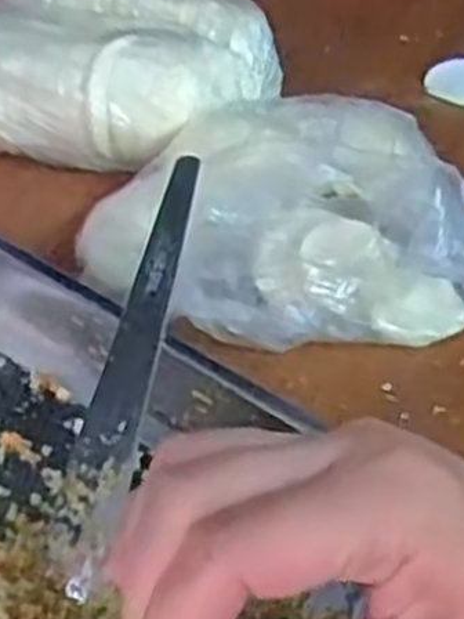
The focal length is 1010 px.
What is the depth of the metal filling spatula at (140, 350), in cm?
36.1
